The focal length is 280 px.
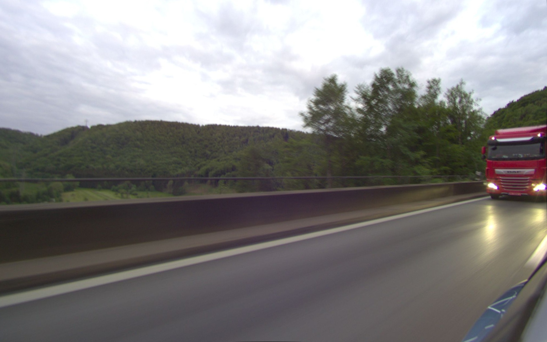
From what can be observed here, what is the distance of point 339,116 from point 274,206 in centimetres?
4669

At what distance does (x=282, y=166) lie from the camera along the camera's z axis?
50.7m

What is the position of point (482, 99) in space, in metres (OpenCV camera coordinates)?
(40.50, -12.60, 53.80)

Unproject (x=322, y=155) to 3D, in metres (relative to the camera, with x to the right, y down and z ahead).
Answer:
(9.51, -2.19, 51.03)

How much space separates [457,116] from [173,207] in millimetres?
70662

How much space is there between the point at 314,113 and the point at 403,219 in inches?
1605

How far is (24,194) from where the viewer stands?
4098mm

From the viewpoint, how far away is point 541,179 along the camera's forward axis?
13817mm

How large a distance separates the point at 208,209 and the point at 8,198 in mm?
3059

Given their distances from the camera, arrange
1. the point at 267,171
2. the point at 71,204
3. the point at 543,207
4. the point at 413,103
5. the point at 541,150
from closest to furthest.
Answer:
the point at 71,204 < the point at 543,207 < the point at 541,150 < the point at 413,103 < the point at 267,171

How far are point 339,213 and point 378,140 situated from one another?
130 feet

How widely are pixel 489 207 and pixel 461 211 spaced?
2.19 metres

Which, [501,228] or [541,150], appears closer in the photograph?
[501,228]

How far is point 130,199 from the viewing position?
515cm

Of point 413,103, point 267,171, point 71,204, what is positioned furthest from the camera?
point 267,171

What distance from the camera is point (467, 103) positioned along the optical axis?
55.5 meters

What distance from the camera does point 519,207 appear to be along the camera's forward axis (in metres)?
11.4

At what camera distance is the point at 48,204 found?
14.4 feet

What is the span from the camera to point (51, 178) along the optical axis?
4.29 metres

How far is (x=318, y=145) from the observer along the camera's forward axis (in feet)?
152

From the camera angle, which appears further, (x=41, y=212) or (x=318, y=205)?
(x=318, y=205)

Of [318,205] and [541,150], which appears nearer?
[318,205]

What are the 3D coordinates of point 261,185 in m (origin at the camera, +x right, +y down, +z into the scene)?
(-1.98, 3.75, 63.72)
